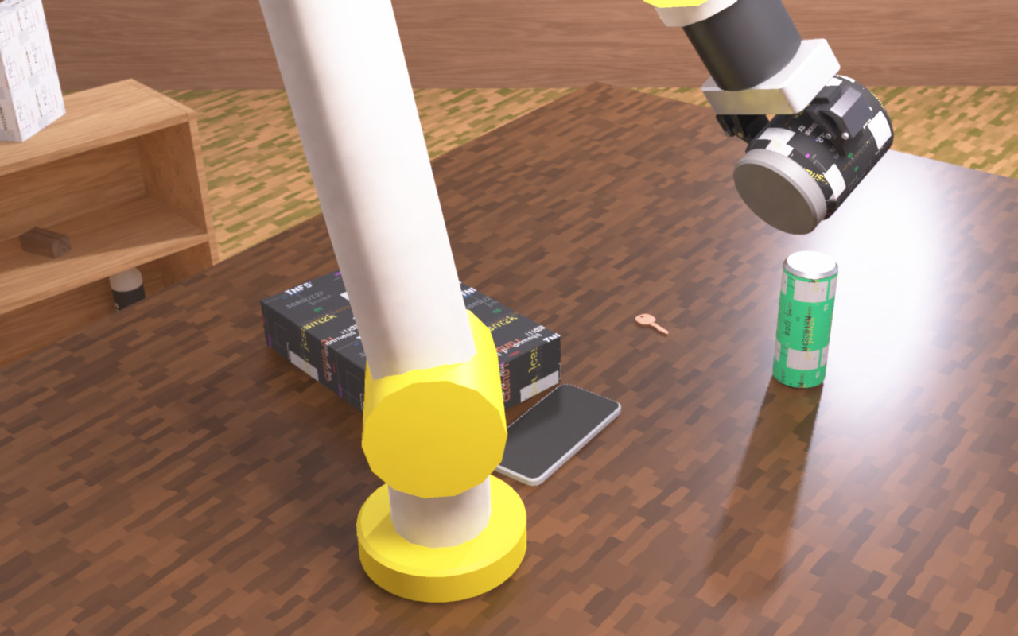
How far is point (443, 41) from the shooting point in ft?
15.384

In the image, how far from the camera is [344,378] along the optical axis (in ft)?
4.019

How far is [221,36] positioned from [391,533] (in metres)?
4.058

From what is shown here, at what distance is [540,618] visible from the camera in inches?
38.18

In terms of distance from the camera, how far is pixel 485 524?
3.317 ft

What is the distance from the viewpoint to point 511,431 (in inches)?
46.28

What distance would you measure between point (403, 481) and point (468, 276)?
562 mm

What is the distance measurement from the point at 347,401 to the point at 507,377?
0.547 ft

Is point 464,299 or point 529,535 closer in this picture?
point 529,535

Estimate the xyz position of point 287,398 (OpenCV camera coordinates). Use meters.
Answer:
(-0.226, 0.082, 1.249)

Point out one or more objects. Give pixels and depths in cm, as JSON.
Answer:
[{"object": "key", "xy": [649, 322], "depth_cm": 135.7}, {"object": "phone", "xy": [553, 432], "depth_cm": 117.2}]

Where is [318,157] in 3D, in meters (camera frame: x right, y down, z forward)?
(-0.129, -0.108, 0.827)

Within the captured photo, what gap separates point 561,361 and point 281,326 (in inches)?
11.79

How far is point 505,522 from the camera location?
1.018 meters

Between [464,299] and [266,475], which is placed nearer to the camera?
[266,475]

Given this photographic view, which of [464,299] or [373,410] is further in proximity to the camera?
[464,299]

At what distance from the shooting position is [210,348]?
133.8 cm

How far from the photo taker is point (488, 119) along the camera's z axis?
14.708ft
